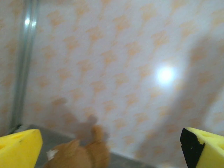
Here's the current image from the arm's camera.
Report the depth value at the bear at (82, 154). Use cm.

42.2 centimeters

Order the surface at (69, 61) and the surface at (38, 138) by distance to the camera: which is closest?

the surface at (38, 138)

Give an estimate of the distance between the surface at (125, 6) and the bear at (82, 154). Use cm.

48.8 centimeters

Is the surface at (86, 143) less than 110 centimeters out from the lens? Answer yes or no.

yes

